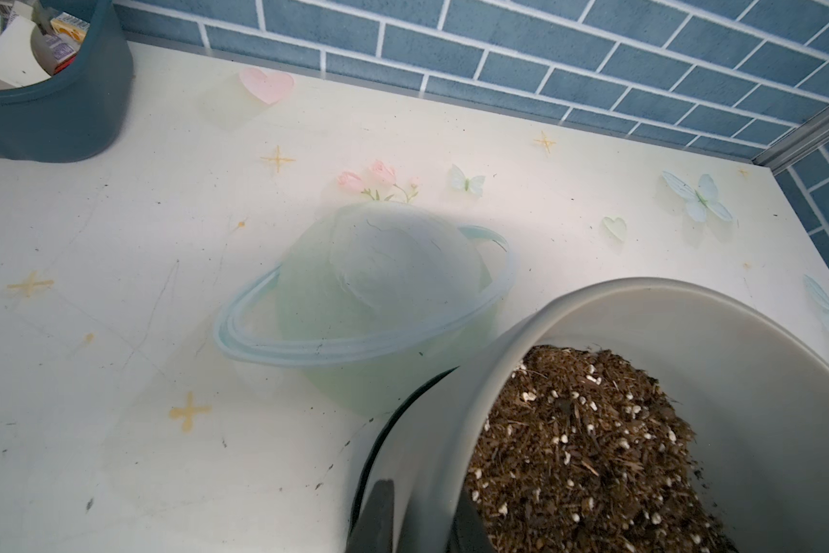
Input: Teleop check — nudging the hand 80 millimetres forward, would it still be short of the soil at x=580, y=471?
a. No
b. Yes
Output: a
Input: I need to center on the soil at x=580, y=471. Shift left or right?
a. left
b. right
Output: b
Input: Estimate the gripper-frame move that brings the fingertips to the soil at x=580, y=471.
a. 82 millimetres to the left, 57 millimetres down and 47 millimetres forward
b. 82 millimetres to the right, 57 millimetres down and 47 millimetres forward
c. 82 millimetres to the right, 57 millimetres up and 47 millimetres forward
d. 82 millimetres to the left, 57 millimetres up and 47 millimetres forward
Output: b
